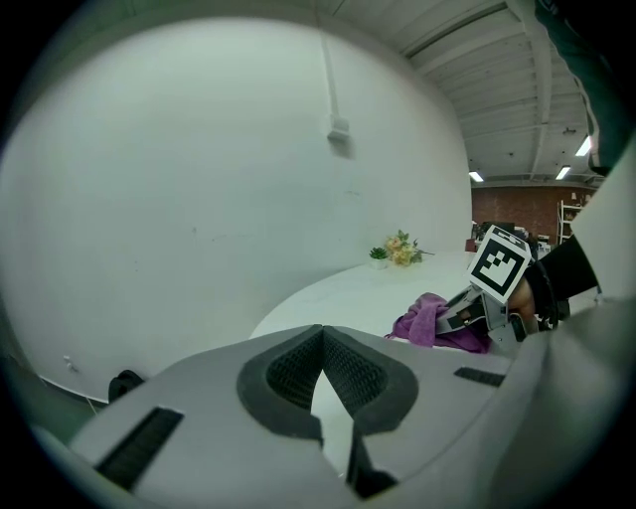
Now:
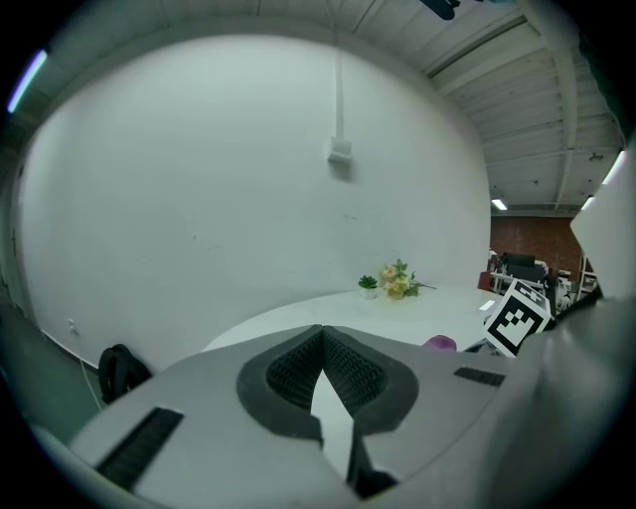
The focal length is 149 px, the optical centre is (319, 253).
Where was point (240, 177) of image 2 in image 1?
[239, 158]
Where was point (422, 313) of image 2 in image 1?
[432, 274]
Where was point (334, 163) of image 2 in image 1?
[333, 140]
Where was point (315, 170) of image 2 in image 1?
[315, 148]
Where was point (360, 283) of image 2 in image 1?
[371, 255]
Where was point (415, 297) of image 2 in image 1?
[420, 263]
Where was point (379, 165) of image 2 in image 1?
[372, 142]
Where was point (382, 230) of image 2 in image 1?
[381, 204]
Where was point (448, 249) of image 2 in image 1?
[437, 219]
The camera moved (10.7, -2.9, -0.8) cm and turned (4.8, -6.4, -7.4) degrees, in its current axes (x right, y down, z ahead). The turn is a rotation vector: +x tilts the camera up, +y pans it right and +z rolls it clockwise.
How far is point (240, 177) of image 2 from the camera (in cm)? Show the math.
Same point in image 1: (239, 158)
Lens distortion: too large to triangulate
Depth by eye ≈ 45.9 cm
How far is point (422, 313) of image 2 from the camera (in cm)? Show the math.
Same point in image 1: (432, 274)
Lens distortion: too large to triangulate
Depth by eye ≈ 42.5 cm
